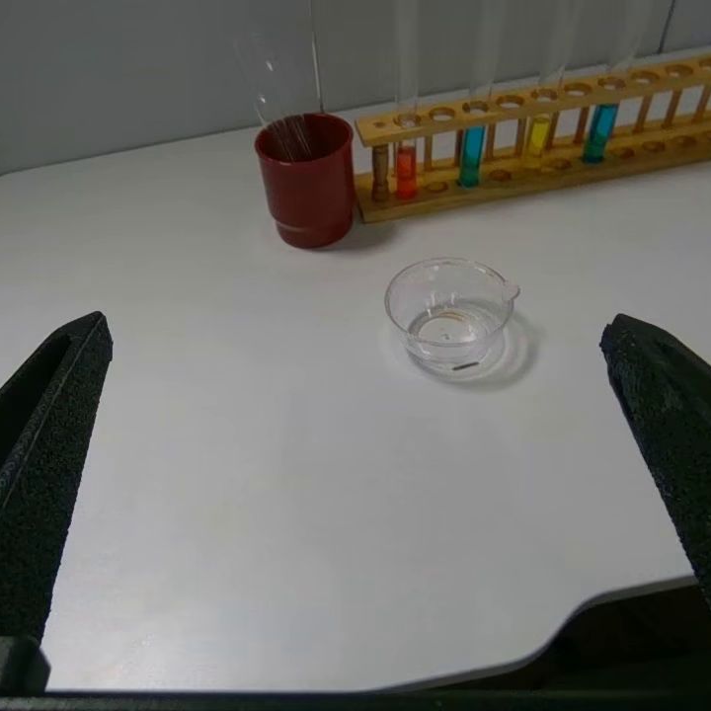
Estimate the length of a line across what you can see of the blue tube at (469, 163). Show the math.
Real size ≈ 5.1 cm
Endpoints: (467, 187), (474, 128)
Size in pixels = √((474 - 467)² + (187 - 128)²) = 59 px
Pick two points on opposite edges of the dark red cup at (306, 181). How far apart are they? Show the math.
Real size ≈ 7.1 cm
Endpoints: (266, 191), (351, 171)
Size in pixels = √((351 - 266)² + (191 - 171)²) = 87 px
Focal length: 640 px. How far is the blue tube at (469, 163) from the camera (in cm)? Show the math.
Depth = focal length × real size / size in pixels = 640 × 5.1 / 59 = 55.3 cm
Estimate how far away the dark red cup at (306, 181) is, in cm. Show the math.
Depth = focal length × real size / size in pixels = 640 × 7.1 / 87 = 52.2 cm
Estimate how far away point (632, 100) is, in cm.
63.5
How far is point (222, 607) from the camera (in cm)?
35.4
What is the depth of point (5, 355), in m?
0.51
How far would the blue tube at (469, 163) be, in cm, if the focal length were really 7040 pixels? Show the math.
Depth = focal length × real size / size in pixels = 7040 × 5.1 / 59 = 608.5 cm
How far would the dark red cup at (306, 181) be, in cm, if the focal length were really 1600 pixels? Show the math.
Depth = focal length × real size / size in pixels = 1600 × 7.1 / 87 = 130.6 cm
